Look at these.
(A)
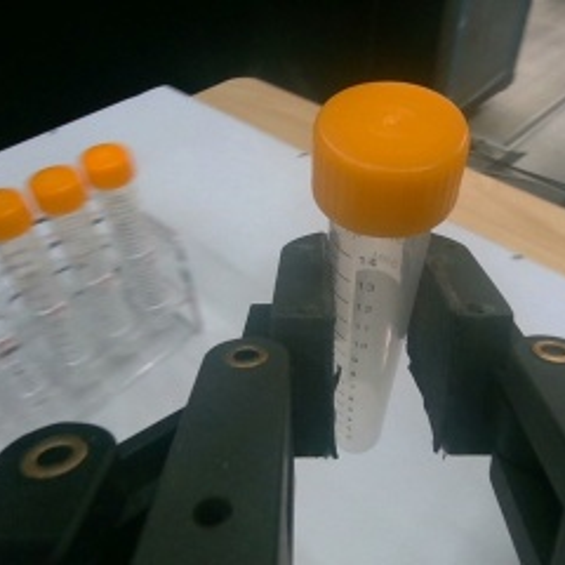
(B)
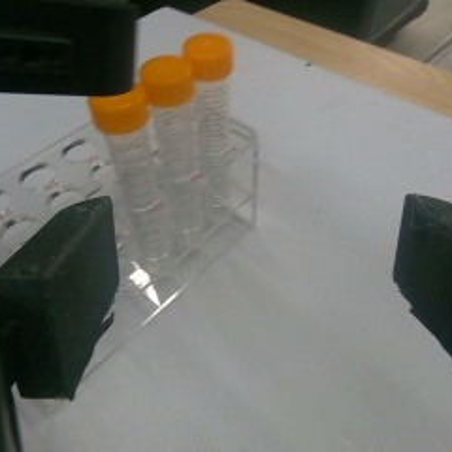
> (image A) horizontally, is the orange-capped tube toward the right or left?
right
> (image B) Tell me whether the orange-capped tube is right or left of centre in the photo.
left
